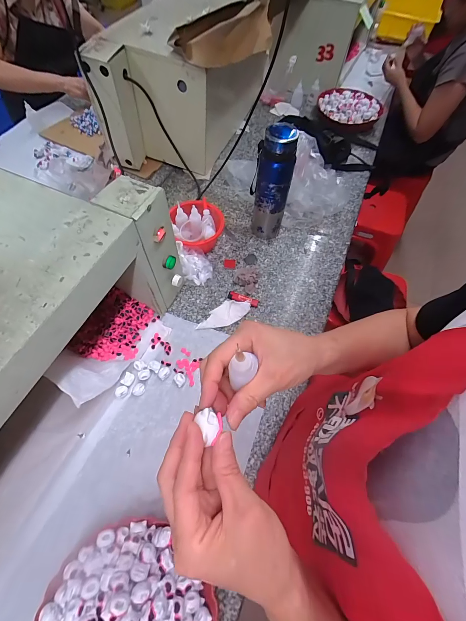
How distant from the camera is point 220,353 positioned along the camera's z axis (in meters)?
0.239

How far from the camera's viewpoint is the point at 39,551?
0.452m

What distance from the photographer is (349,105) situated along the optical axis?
3.317 feet

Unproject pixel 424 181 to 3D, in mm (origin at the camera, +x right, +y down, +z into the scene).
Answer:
(927, -626, 1364)

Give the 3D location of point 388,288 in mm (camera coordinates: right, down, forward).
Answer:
(533, -74, 963)

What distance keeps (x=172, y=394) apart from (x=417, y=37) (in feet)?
5.086

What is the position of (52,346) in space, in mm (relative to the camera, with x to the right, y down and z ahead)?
(-231, 47, 361)

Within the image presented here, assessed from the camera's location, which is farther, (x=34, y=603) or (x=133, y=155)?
(x=133, y=155)

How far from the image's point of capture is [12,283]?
0.357 meters

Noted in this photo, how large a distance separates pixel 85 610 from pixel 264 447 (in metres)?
0.337

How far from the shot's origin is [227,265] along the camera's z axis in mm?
743

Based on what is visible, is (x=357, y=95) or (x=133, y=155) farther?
(x=357, y=95)

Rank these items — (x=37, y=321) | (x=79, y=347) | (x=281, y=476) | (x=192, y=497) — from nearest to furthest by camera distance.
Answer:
(x=192, y=497) → (x=37, y=321) → (x=281, y=476) → (x=79, y=347)

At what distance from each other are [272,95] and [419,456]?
4.239 feet

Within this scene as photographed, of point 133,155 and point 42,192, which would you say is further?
point 133,155

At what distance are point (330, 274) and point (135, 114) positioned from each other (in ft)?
2.274

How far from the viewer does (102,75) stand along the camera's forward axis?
674mm

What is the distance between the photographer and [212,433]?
0.691 ft

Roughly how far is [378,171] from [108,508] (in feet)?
4.735

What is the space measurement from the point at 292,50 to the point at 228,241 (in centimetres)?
72.9

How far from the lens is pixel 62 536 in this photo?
465 mm

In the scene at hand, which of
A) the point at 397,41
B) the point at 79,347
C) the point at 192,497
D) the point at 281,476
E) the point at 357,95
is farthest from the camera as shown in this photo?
the point at 397,41

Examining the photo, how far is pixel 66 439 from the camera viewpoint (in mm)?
522
